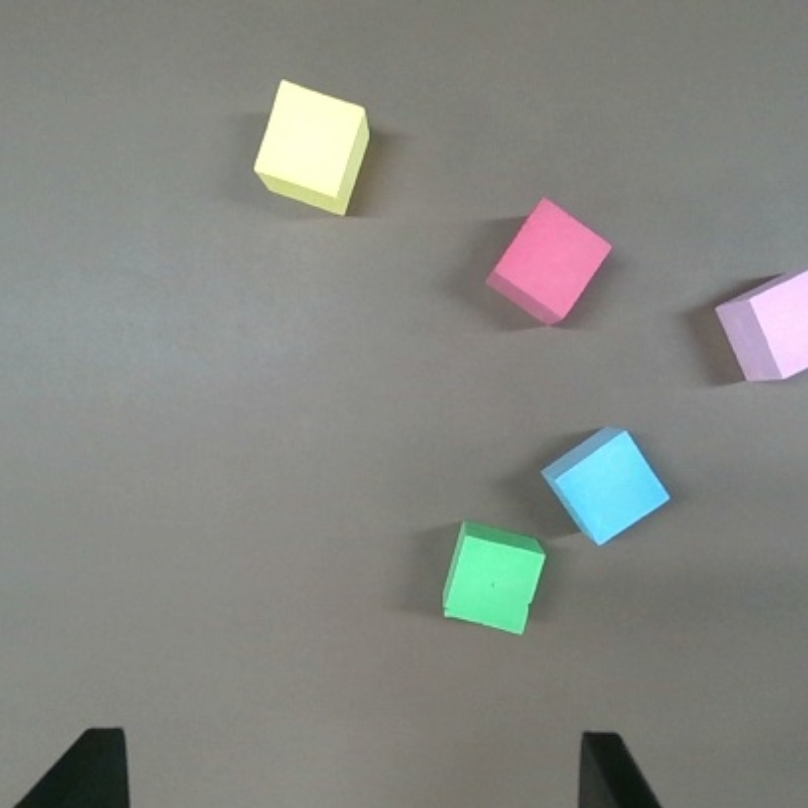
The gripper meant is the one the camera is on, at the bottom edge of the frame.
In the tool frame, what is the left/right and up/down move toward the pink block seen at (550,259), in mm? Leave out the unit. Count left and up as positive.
-112, 185
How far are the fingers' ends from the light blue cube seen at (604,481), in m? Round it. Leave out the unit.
0.42
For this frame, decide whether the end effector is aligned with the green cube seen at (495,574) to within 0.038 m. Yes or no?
no
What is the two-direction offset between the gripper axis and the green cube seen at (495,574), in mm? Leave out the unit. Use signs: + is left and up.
-77, -37
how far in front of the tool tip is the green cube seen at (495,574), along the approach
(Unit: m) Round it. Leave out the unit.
0.39
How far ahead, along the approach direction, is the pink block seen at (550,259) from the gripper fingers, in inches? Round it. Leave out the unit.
15
